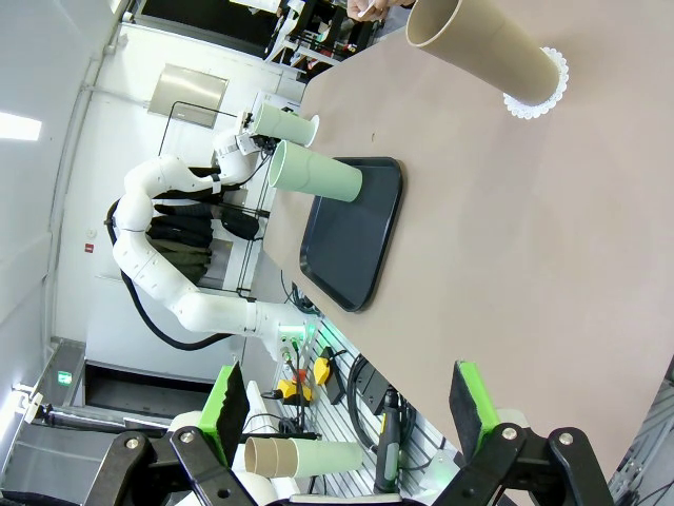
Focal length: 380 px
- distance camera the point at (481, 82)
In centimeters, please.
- 44.7 cm
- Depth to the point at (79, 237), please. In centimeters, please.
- 378.2 cm
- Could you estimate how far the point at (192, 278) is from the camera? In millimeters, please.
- 4193 mm
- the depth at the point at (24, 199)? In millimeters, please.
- 2547 mm
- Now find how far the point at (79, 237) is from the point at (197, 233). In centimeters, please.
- 150.9 cm
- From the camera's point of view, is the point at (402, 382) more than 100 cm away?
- No
